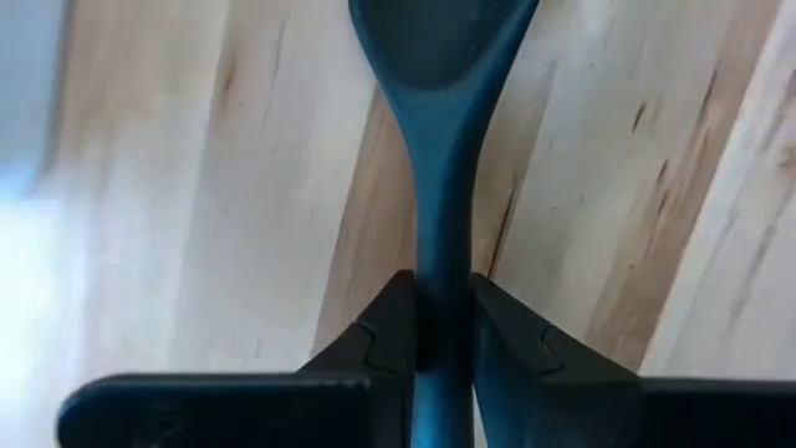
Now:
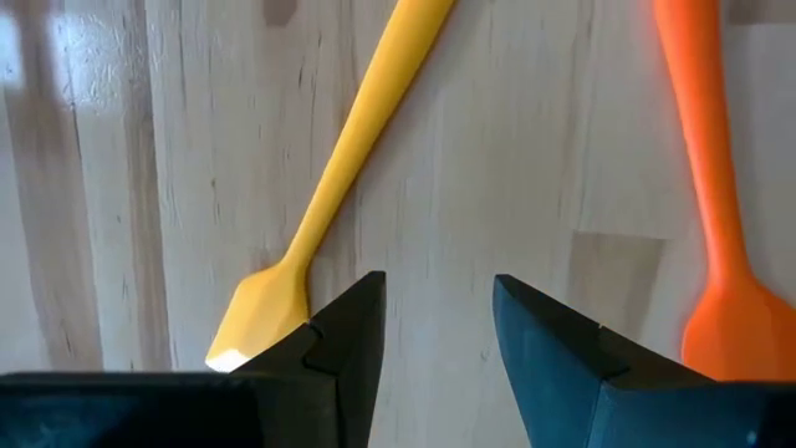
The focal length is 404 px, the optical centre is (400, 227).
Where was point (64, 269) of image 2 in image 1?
out of view
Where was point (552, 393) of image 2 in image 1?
on the gripper
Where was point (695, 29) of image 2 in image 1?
out of view
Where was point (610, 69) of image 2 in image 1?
out of view
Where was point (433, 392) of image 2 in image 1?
out of view
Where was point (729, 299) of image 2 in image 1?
out of view
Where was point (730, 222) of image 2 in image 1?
out of view
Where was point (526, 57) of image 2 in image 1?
out of view
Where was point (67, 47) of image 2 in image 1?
[574, 56]
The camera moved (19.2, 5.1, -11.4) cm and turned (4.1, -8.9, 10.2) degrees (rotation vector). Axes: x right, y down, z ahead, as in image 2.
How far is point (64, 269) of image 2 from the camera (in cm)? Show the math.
Match in image 1: out of view, so can't triangulate
Depth by eye ~ 21.0 cm
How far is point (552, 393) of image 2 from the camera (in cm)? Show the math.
Match in image 1: it moves with the camera, so can't triangulate
Depth by eye ~ 7.2 cm
